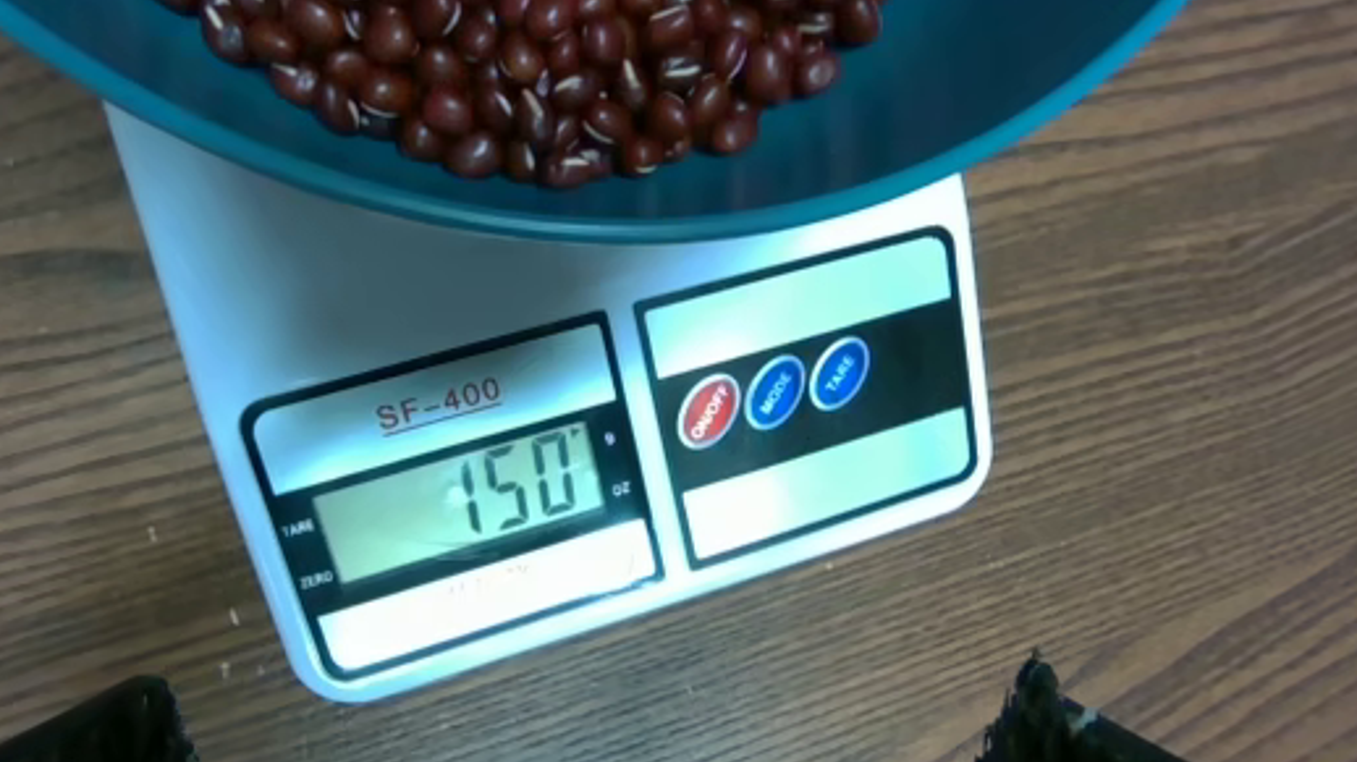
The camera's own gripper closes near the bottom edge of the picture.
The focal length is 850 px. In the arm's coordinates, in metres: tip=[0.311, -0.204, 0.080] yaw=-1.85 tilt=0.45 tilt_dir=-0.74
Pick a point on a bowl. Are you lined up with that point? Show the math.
Bowl: pixel (1020, 85)
Spot straight below the gripper: (519, 578)
Gap right in the picture: about 0.049 m
Gap up in the picture: about 0.073 m
Picture right, in the arm's axes = (cos(yaw), sin(yaw)) = (cos(-1.85), sin(-1.85)) = (-0.276, -0.961)
Picture up, in the arm's axes = (-sin(yaw), cos(yaw)) = (0.961, -0.276)
Move = gap right * picture right + gap up * picture up = 0.049 * (-0.276, -0.961) + 0.073 * (0.961, -0.276) = (0.057, -0.067) m
Goal = tip + move = (0.311, -0.204) + (0.057, -0.067) = (0.368, -0.271) m
Length of the move = sqrt(0.057^2 + (-0.067)^2) = 0.088 m
Lined up (within 0.02 m)? 0.088 >= 0.02, so no
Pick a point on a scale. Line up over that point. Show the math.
Scale: pixel (551, 611)
Spot straight below the gripper: (519, 578)
Gap right in the picture: about 0.006 m
Gap up in the picture: about -0.008 m
Picture right, in the arm's axes = (cos(yaw), sin(yaw)) = (cos(-1.85), sin(-1.85)) = (-0.276, -0.961)
Picture up, in the arm's axes = (-sin(yaw), cos(yaw)) = (0.961, -0.276)
Move = gap right * picture right + gap up * picture up = 0.006 * (-0.276, -0.961) + (-0.008) * (0.961, -0.276) = (-0.009, -0.004) m
Goal = tip + move = (0.311, -0.204) + (-0.009, -0.004) = (0.302, -0.208) m
Length of the move = sqrt((-0.009)^2 + (-0.004)^2) = 0.010 m
Lined up already (within 0.02 m)? 0.010 < 0.02, so yes
